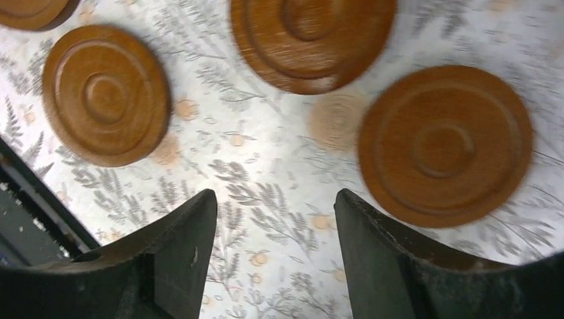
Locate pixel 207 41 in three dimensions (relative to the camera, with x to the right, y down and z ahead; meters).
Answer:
(-0.054, -0.086, 0.240)

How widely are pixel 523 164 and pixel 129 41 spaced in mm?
281

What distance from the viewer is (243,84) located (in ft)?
0.80

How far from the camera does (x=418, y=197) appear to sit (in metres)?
0.23

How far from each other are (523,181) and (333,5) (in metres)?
0.17

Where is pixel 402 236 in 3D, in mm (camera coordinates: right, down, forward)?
(32, 21, 89)

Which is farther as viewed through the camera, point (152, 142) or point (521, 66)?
point (152, 142)

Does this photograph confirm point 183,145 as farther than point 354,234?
Yes

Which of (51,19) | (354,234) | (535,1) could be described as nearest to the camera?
(354,234)

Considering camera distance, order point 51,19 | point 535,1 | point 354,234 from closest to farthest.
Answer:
point 354,234 → point 535,1 → point 51,19

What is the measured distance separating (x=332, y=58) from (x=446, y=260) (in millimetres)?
173

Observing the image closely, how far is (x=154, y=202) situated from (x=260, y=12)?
174mm

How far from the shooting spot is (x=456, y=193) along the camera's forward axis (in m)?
0.23

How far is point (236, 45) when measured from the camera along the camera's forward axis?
226 mm

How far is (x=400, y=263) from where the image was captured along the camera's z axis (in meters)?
0.07

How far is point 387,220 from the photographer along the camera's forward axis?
10.3 centimetres

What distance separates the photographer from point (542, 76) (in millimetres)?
208

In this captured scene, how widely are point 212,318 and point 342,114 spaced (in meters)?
0.21

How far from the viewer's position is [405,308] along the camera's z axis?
0.07 m

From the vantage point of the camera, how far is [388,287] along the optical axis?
0.260 ft

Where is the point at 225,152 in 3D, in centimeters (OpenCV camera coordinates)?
(-4.4, -0.6, 25.8)

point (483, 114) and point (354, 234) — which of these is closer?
point (354, 234)

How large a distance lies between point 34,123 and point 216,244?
190 mm
